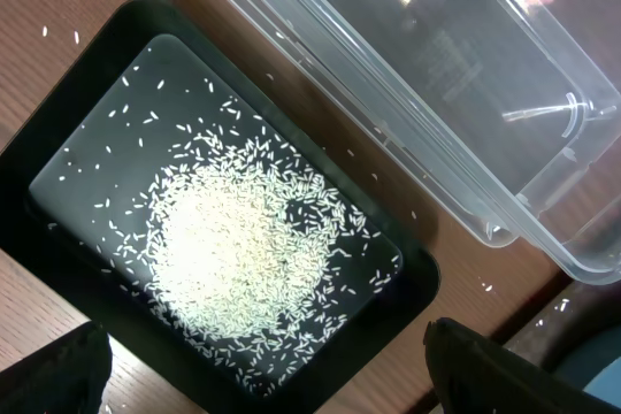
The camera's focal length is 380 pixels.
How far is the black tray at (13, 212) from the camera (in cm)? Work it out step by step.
True size ≈ 27.8 cm
Edge pixels: (48, 95), (367, 361)
Size in the image = √((367 - 48)² + (361 - 95)²) = 415 px
Distance from the camera = focal length × true size / size in the image = 380 × 27.8 / 415 = 25.5 cm
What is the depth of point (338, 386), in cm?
27.4
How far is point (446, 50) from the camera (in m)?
0.256
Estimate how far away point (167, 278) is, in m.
0.282
